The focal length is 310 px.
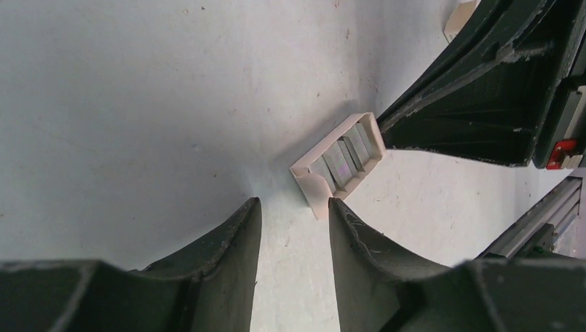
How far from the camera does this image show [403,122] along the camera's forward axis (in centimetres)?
17.3

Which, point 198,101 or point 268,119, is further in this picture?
point 268,119

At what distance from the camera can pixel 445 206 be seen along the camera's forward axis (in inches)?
10.81

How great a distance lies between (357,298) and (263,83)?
107 mm

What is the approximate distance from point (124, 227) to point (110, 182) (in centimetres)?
1.8

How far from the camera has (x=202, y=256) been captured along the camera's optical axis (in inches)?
3.15

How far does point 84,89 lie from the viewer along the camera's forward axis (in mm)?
107

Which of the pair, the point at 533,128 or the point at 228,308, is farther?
the point at 533,128

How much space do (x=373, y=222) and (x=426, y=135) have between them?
0.232ft

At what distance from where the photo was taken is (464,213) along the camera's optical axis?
301 mm

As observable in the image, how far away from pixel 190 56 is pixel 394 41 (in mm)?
142

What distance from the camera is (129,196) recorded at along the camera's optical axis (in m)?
0.119

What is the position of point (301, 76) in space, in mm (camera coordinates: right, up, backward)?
(4, 46, -163)

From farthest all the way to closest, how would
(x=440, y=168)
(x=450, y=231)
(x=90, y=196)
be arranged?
(x=450, y=231) → (x=440, y=168) → (x=90, y=196)

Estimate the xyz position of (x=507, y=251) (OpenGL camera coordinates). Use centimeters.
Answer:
(26.2, -10.5, -37.5)

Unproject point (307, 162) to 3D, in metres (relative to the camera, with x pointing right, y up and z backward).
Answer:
(0.008, 0.002, -0.162)

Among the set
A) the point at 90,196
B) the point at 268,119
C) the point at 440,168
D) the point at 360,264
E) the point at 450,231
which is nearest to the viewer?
the point at 360,264

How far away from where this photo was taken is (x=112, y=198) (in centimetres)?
11.5

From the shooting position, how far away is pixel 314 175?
6.32 inches

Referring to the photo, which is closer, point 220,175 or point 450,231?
point 220,175

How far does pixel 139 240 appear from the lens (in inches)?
4.82

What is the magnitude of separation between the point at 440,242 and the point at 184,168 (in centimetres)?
23.7

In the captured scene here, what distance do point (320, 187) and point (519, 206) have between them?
0.371m
